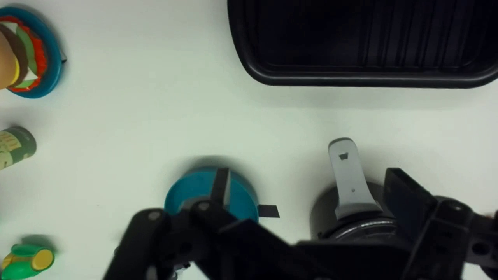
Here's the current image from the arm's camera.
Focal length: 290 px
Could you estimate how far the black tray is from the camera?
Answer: 26.8 cm.
